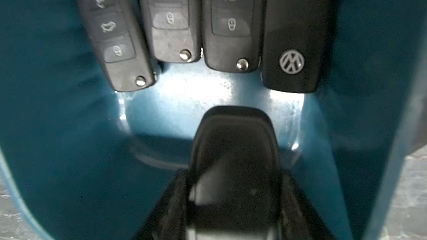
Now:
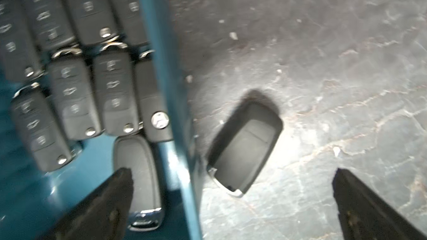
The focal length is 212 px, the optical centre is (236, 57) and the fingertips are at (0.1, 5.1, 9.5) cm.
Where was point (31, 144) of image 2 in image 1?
[104, 52]
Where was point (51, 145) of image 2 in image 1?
[129, 61]
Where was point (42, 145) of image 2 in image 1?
[118, 57]
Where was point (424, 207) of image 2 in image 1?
out of view
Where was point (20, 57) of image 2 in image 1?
out of view
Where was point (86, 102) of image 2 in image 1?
[187, 12]
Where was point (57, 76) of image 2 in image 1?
out of view
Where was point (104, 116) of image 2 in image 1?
[208, 38]
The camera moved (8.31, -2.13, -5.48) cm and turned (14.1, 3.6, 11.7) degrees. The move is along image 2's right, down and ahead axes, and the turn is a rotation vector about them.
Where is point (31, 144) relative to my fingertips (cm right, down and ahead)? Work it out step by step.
In image 1: (104, 52)
Lens distortion: small
Without the rotation = (104, 52) rotated by (-14.1, -3.6, -11.7) degrees = (86, 137)
Disparity in x = 86 − 31 = 55 px
Pixels from centre = 86 − 236 = -150 px
Depth = (focal length × move right − pixels from centre × move ahead) / disparity = (212 × 8.31 − (-150) × (-5.48)) / 55 = (1761.72 − 822) / 55 = 939.72 / 55 = 17.1 cm
Right of the camera ≈ -16.5 cm
Down from the camera ≈ 6.6 cm
Offset = (right, down, depth) − fingertips = (-16.5, 6.6, 17.1) − (0.1, 5.1, 9.5) = (-16.6, 1.5, 7.6) cm
If I closed now, would that point be between the fingertips? no
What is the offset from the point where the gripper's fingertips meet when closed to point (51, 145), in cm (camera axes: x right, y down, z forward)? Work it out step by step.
In image 1: (129, 61)
Lens distortion: small
Without the rotation = (129, 61) rotated by (-14.1, -3.6, -11.7) degrees = (115, 141)
Disparity in x = 115 − 51 = 64 px
Pixels from centre = 115 − 236 = -121 px
Depth = (focal length × move right − pixels from centre × move ahead) / disparity = (212 × 8.31 − (-121) × (-5.48)) / 64 = (1761.72 − 663.08) / 64 = 1098.64 / 64 = 17.2 cm
Right of the camera ≈ -15.0 cm
Down from the camera ≈ 6.7 cm
Offset = (right, down, depth) − fingertips = (-15.0, 6.7, 17.2) − (0.1, 5.1, 9.5) = (-15.1, 1.6, 7.7) cm
If I closed now, would that point be between the fingertips? no
